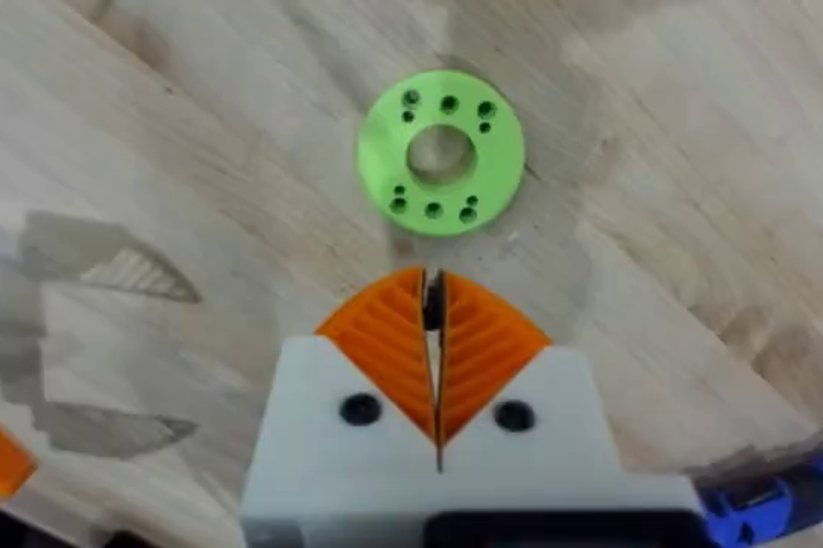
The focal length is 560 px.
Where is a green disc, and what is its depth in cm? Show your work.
Pixel: (441, 98)
Edge pixels: (357, 152), (523, 152)
Size in pixels = 523 − 357 = 166 px
Actual size ≈ 8.7 cm
Distance from the camera = focal length × actual size / size in pixels = 560 × 8.7 / 166 = 29.3 cm
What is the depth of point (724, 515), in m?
0.389
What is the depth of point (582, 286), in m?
0.349
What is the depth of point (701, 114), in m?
0.304
